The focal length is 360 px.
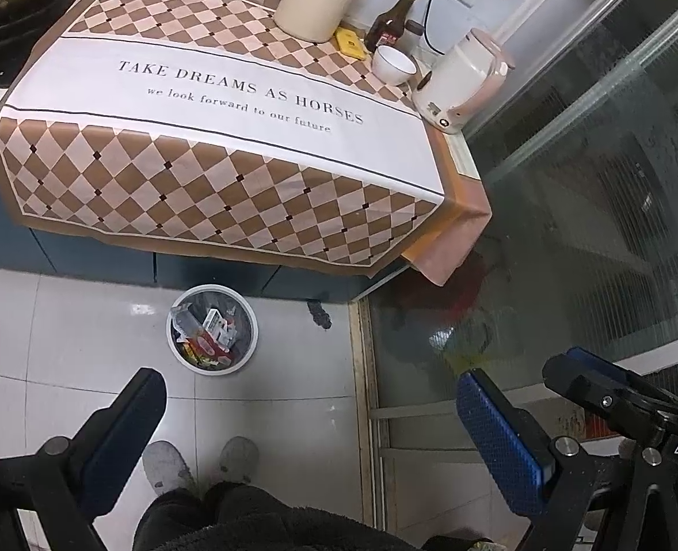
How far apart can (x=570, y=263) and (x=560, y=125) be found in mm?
337

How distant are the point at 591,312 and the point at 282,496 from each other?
1042 millimetres

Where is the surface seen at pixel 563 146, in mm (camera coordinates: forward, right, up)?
(678, 549, 300)

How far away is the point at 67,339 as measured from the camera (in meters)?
0.853

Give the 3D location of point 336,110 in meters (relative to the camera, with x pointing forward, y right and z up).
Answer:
(0.637, 0.000, 0.322)

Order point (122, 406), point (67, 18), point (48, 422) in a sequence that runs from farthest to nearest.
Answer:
point (48, 422) → point (67, 18) → point (122, 406)

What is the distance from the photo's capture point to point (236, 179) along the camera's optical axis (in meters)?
0.552

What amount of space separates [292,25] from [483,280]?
810mm

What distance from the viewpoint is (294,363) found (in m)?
1.196

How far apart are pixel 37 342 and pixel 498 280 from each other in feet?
4.532

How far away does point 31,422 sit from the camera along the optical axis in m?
0.698

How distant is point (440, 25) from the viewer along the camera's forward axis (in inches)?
32.16

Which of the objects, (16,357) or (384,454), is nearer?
(16,357)

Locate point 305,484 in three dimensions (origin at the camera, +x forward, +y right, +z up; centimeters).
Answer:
(104.2, -10.0, -71.3)

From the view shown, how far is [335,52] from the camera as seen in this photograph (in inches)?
29.08

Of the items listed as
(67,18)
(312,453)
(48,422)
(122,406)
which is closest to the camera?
(122,406)

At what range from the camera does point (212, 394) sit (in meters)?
1.027

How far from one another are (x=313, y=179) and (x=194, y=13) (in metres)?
0.530

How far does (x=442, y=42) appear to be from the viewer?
0.874m

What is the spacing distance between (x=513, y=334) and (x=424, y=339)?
1.106 ft

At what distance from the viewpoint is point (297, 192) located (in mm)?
600

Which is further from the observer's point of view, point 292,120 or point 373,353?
point 373,353

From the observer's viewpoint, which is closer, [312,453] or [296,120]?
[296,120]
